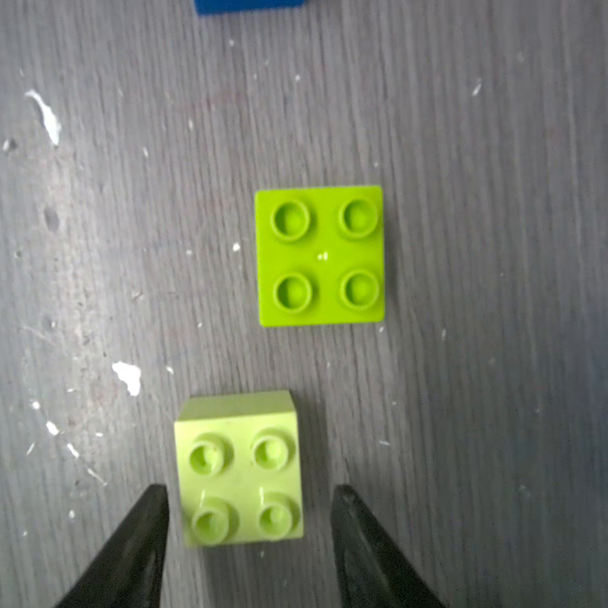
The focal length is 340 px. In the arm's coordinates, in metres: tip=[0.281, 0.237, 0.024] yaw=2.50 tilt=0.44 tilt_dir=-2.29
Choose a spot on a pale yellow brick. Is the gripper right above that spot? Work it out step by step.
Pale yellow brick: at (239, 469)
Spot straight below the gripper: (262, 500)
Gap right in the image ≈ -0.006 m
Gap up in the image ≈ 0.013 m
Image right, in the arm's axes = (cos(yaw), sin(yaw)) = (cos(2.50), sin(2.50)) = (-0.801, 0.598)
Image up, in the arm's axes = (-sin(yaw), cos(yaw)) = (-0.598, -0.801)
Move = gap right × image right + gap up × image up = -0.006 × (-0.801, 0.598) + 0.013 × (-0.598, -0.801) = (-0.003, -0.014) m
Goal = tip + move = (0.281, 0.237) + (-0.003, -0.014) = (0.278, 0.223) m
Length of the move = √((-0.003)² + (-0.014)²) = 0.014 m
Lined up (within 0.02 m)? 0.014 < 0.02, so yes
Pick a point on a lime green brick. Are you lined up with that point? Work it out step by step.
Lime green brick: at (318, 255)
Spot straight below the gripper: (262, 500)
Gap right in the image ≈ 0.013 m
Gap up in the image ≈ 0.063 m
Image right, in the arm's axes = (cos(yaw), sin(yaw)) = (cos(2.50), sin(2.50)) = (-0.801, 0.598)
Image up, in the arm's axes = (-sin(yaw), cos(yaw)) = (-0.598, -0.801)
Move = gap right × image right + gap up × image up = 0.013 × (-0.801, 0.598) + 0.063 × (-0.598, -0.801) = (-0.048, -0.043) m
Goal = tip + move = (0.281, 0.237) + (-0.048, -0.043) = (0.233, 0.194) m
Length of the move = √((-0.048)² + (-0.043)²) = 0.064 m
Lined up (within 0.02 m)? 0.064 ≥ 0.02, so no
